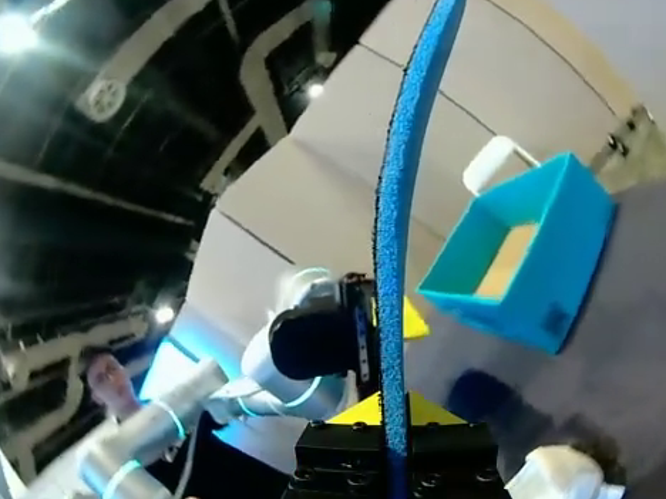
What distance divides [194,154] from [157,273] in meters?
2.723

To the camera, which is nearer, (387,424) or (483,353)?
(387,424)

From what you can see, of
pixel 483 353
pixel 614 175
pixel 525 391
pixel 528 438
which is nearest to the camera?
pixel 528 438

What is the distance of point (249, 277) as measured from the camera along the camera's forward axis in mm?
1764

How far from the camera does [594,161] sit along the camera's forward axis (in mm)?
1474

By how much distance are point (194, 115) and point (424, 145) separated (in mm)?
4438

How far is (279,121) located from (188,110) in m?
2.064

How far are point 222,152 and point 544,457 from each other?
6.634 meters

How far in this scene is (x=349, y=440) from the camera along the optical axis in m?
0.069

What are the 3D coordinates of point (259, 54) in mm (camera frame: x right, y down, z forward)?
(-1491, -3457, 4438)

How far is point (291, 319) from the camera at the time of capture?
0.271 metres

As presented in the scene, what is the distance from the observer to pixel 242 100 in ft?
16.986

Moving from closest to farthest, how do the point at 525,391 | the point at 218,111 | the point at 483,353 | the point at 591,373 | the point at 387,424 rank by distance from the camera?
the point at 387,424 → the point at 591,373 → the point at 525,391 → the point at 483,353 → the point at 218,111

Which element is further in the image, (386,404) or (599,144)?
(599,144)

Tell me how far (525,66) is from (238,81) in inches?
189.46

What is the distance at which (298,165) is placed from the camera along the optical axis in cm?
189.2

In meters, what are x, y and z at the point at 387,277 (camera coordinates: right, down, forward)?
(0.013, 0.007, 0.070)

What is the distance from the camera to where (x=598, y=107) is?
4.319ft

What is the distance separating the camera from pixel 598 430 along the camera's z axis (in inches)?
7.30

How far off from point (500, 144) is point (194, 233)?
6324 mm

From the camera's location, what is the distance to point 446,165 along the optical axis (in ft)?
5.945

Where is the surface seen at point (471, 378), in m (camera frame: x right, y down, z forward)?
(0.261, 0.250, 0.493)
